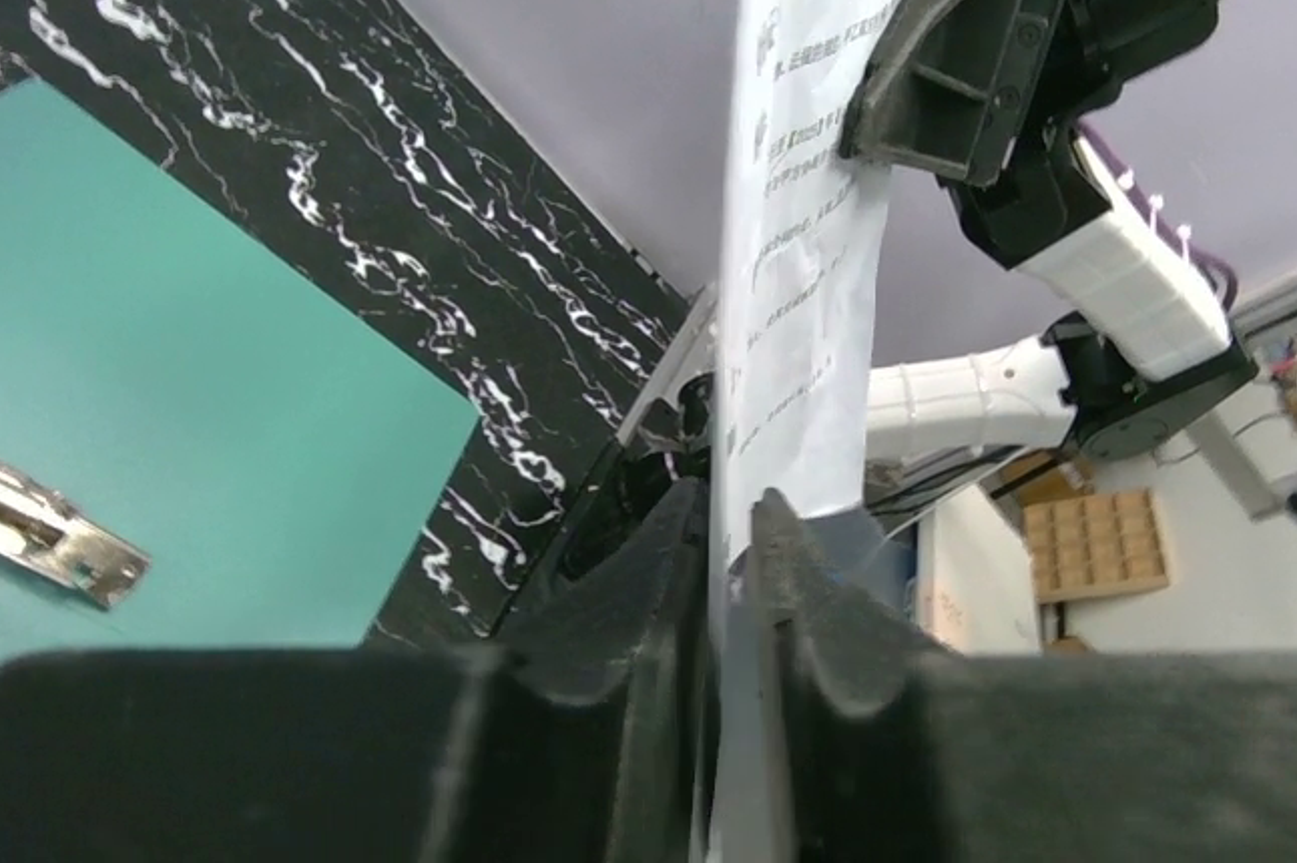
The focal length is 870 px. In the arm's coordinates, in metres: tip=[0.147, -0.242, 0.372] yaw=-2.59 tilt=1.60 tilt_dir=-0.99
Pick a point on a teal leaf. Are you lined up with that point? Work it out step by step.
Teal leaf: pixel (165, 322)
Going straight down, the gripper lands: below the image
Gap right in the image ≈ -0.070 m
Gap up in the image ≈ 0.249 m
Image right, in the arm's axes = (cos(yaw), sin(yaw)) = (cos(-2.59), sin(-2.59)) = (-0.852, -0.524)
Image up, in the arm's axes = (-sin(yaw), cos(yaw)) = (0.524, -0.852)
Move = gap right · image right + gap up · image up = -0.070 · (-0.852, -0.524) + 0.249 · (0.524, -0.852) = (0.190, -0.175) m
New position = tip + move = (0.147, -0.242) + (0.190, -0.175) = (0.337, -0.417) m
Distance to move = √(0.190² + (-0.175)²) = 0.258 m
Lined up (within 0.02 m)? 0.258 ≥ 0.02, so no
